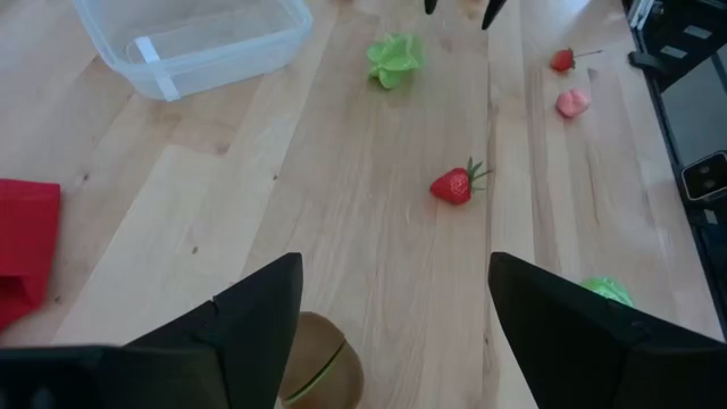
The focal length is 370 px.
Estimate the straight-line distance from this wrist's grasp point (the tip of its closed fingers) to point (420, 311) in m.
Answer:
0.18

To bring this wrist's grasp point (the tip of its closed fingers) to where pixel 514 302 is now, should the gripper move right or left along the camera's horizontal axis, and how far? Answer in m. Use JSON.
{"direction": "right", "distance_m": 0.027}

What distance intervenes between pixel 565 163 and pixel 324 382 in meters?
0.33

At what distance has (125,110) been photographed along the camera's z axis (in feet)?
1.00

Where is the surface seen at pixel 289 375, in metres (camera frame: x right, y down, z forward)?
(-0.043, 0.093, 0.203)

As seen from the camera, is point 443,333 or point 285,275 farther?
point 443,333

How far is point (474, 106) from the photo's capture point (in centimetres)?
40.0

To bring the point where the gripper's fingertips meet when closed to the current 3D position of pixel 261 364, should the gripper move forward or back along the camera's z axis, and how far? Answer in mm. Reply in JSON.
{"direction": "back", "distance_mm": 35}

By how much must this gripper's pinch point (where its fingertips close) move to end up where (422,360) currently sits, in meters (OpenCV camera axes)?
(0.030, 0.090, 0.153)

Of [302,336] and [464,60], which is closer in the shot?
[302,336]

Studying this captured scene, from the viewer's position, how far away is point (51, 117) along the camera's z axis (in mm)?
290

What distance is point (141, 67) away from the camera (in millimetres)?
273

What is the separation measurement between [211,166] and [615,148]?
429mm

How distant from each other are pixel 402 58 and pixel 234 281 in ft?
0.84

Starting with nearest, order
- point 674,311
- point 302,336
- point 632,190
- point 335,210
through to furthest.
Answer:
point 302,336, point 335,210, point 674,311, point 632,190

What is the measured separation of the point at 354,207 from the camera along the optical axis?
0.31 metres

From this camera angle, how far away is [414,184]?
334 mm

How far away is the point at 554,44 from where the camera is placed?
0.49m

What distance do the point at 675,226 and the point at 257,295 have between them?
0.46 m

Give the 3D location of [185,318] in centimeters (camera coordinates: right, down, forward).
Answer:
(-3.3, 2.0, 6.6)

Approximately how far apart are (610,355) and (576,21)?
62.0cm

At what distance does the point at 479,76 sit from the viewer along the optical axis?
1.397 feet

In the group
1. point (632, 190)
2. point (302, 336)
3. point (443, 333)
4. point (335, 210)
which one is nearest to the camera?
point (302, 336)

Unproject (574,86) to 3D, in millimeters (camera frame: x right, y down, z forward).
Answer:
(260, -152, 456)

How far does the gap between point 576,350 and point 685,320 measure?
36.3 cm

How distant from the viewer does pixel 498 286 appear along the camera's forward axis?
101 mm

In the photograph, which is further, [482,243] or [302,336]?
[482,243]
